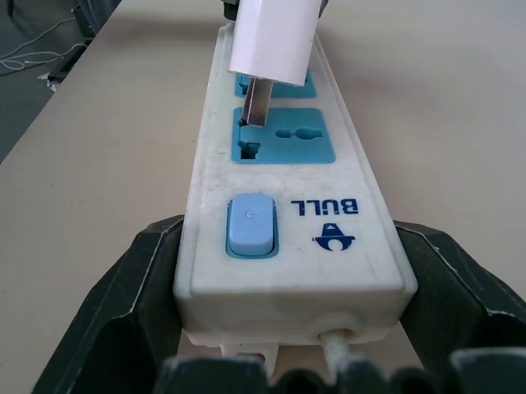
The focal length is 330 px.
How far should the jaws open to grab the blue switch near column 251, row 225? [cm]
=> About 1.1cm across.
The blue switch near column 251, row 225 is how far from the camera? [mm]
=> Approximately 79mm.
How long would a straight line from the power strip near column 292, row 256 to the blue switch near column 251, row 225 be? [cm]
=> 1.3cm
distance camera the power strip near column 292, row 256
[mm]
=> 77mm.
